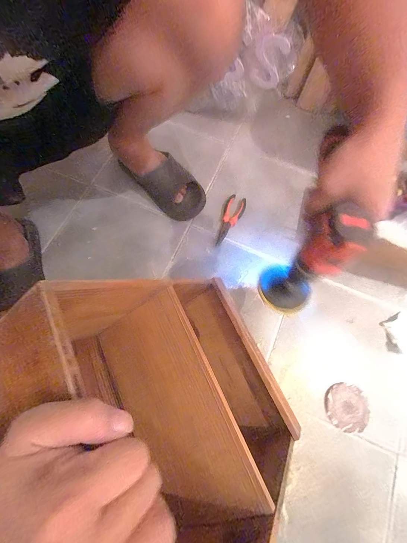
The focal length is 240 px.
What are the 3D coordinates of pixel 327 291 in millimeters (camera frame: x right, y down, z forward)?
(305, 48, 583)

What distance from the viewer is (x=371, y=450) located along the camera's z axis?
1.578ft

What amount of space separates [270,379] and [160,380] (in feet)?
0.635

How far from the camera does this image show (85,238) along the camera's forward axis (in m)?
0.617

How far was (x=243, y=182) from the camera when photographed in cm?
68.6

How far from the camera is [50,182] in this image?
0.649 meters

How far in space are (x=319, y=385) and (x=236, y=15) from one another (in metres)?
0.617

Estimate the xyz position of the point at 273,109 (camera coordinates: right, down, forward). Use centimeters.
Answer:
(22.6, -52.6, 76.8)

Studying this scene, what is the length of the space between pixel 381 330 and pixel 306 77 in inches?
30.09

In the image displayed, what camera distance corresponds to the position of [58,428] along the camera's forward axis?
13.6 cm

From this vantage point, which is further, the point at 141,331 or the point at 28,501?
the point at 141,331

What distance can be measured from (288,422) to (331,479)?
8.32 inches

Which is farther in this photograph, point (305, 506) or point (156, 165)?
point (156, 165)

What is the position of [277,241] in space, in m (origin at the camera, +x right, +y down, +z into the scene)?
(0.193, -0.080, 0.621)

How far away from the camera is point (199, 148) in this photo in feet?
2.349

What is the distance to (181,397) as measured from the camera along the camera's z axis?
1.020ft

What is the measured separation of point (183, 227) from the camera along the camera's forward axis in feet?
2.042

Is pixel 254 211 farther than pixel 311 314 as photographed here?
Yes

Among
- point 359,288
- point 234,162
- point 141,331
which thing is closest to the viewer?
point 141,331

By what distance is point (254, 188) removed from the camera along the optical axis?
0.681 meters

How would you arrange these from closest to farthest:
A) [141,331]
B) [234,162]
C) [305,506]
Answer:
[141,331], [305,506], [234,162]

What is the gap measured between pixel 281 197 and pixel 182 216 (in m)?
0.291

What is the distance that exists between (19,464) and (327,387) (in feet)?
1.805
